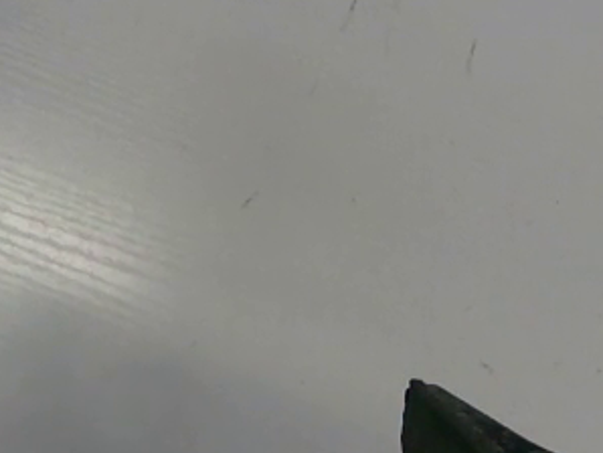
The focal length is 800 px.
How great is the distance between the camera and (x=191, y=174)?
1.190ft

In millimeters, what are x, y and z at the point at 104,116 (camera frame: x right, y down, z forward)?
(-88, -49, 354)

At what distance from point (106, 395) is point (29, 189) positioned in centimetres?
9.7

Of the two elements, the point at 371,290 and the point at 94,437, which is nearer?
the point at 94,437

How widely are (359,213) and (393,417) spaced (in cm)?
9.9

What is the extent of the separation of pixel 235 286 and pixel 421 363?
9.9 cm

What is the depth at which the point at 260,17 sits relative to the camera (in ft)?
1.244

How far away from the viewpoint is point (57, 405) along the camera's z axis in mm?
335

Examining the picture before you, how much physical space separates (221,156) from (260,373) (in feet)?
0.332

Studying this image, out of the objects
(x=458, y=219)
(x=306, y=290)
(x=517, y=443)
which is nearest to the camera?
(x=517, y=443)

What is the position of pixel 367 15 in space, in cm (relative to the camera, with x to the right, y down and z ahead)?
(3.0, -10.0, 39.5)

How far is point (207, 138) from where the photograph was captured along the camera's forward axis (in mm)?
367

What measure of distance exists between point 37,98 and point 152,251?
0.277 feet

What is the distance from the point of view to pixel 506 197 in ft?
1.337

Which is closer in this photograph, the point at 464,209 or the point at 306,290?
the point at 306,290

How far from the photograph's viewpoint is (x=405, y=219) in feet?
1.283

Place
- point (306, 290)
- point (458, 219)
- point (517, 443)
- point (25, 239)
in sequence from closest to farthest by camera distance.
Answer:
point (517, 443) < point (25, 239) < point (306, 290) < point (458, 219)

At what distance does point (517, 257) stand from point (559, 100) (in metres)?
0.083

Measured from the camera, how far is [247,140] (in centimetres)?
37.2

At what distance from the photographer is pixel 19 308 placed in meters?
0.335

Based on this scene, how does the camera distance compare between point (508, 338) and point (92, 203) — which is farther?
point (508, 338)

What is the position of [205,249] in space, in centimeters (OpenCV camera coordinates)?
(-4.4, 1.1, 36.2)

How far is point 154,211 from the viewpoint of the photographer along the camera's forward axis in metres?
0.356
